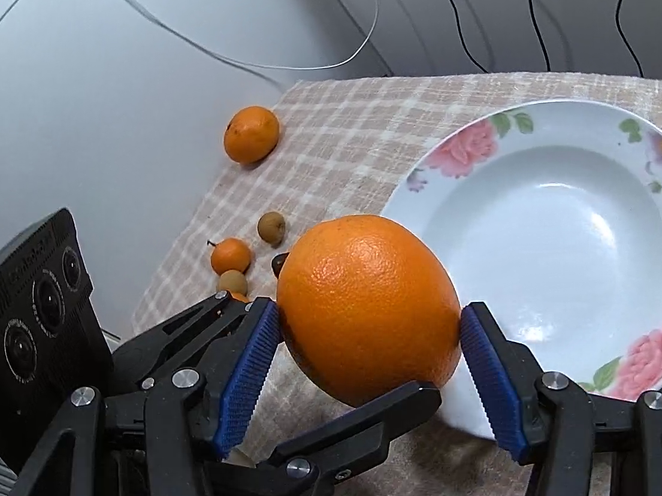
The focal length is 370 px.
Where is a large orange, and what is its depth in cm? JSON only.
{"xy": [368, 304], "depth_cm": 10.3}
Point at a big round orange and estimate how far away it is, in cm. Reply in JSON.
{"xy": [251, 133], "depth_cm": 39.5}
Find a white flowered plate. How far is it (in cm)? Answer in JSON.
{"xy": [565, 214], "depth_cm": 17.4}
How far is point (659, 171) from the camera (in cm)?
13.3
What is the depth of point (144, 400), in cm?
6.9
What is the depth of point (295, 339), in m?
0.111
